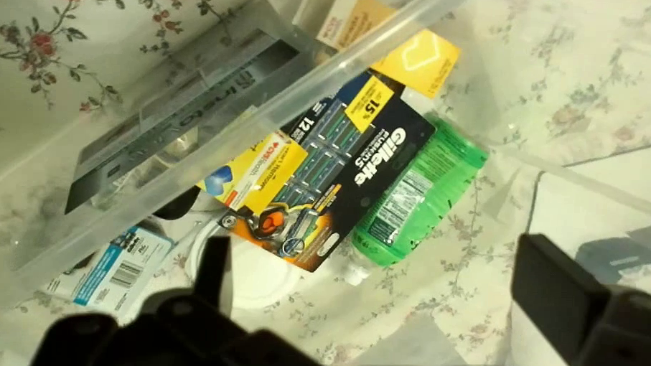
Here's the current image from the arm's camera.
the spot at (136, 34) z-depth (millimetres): 415
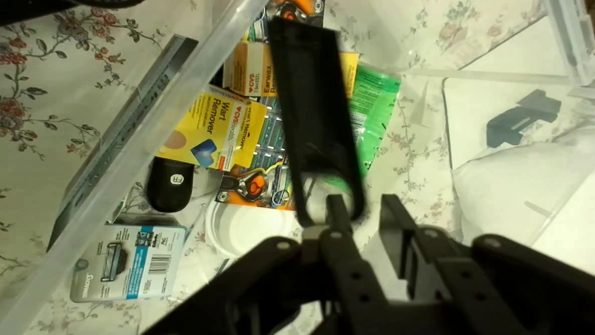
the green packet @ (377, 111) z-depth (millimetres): 484
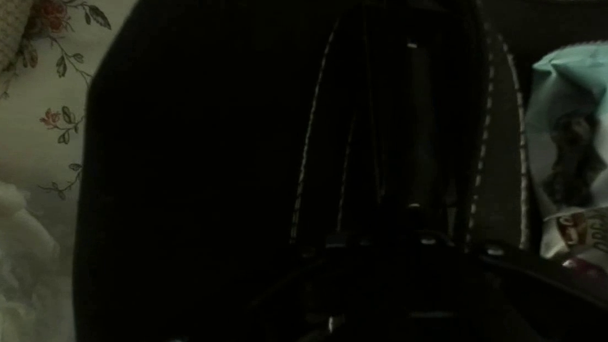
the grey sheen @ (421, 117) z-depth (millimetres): 153
